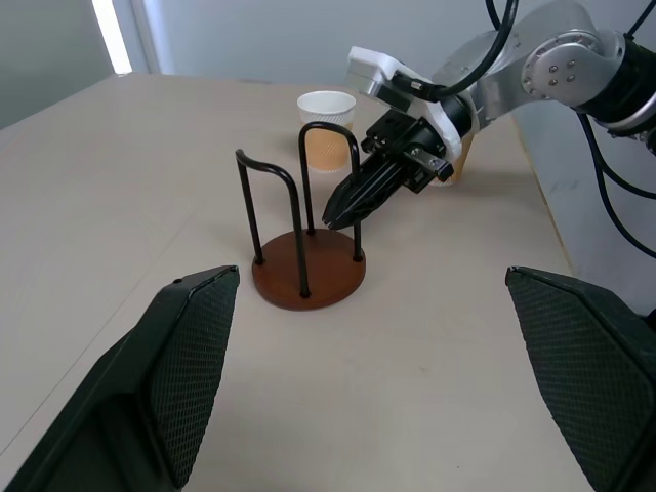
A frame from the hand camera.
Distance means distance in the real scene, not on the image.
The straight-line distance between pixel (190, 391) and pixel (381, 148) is 0.28 m.
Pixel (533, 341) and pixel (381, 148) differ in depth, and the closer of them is pixel (533, 341).
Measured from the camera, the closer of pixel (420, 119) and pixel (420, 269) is pixel (420, 119).
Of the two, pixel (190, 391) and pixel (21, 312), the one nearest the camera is pixel (190, 391).
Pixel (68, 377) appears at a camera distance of 0.28 m.
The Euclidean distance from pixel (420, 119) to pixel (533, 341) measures 0.25 m.
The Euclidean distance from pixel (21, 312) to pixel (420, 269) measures 0.33 m.
